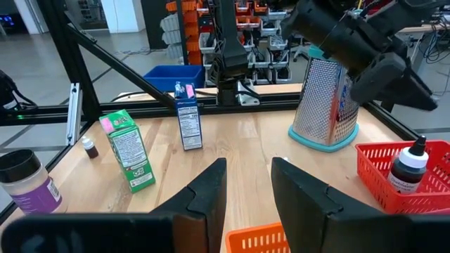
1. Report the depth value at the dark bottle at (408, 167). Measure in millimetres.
Around 290 millimetres.
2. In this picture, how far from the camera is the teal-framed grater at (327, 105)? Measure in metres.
Close to 0.424 metres.
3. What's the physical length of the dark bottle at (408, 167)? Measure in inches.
Approximately 3.0 inches.
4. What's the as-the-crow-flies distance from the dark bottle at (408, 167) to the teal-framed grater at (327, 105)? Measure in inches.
Best guess: 6.7 inches.
